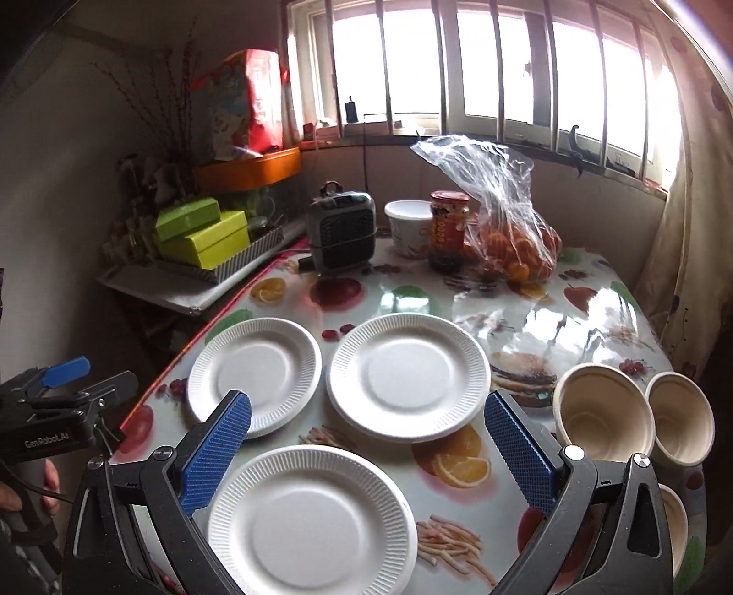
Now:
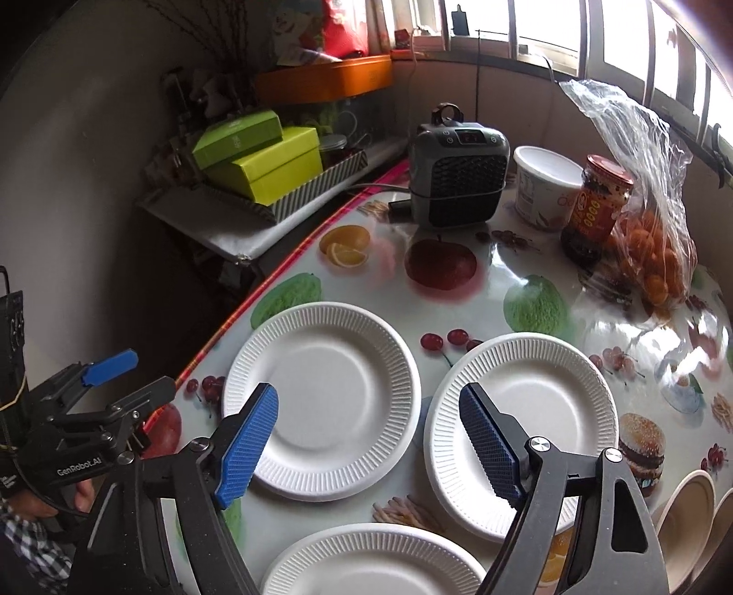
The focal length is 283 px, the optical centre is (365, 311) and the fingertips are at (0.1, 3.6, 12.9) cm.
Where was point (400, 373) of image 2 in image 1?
[308, 352]
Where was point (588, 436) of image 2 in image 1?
[460, 371]
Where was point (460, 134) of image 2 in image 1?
[336, 200]
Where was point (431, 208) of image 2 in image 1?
[323, 255]
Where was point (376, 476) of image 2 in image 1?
[295, 410]
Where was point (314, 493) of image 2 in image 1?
[250, 432]
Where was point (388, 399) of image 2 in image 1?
[301, 368]
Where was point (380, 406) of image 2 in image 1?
[295, 373]
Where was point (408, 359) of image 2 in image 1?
[311, 340]
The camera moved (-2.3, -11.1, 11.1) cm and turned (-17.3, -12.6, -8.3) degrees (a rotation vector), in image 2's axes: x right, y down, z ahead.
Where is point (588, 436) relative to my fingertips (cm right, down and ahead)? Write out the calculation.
In image 1: (460, 371)
Lens distortion: too large to triangulate
Depth ≈ 16.5 cm
Right of the camera ≈ 18.8 cm
Down from the camera ≈ 10.6 cm
Offset = (right, down, depth) − fingertips = (18.8, 10.6, 16.5) − (0.1, 3.6, 12.9) = (18.7, 7.0, 3.6) cm
Between the fingers? no
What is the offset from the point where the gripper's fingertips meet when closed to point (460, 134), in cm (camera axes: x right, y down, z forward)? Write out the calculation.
In image 1: (336, 200)
Lens distortion: too large to triangulate
Depth ≈ 23.4 cm
Right of the camera ≈ 9.6 cm
Down from the camera ≈ -18.0 cm
Offset = (right, down, depth) − fingertips = (9.6, -18.0, 23.4) − (0.1, 3.6, 12.9) = (9.5, -21.6, 10.5) cm
Between the fingers? no
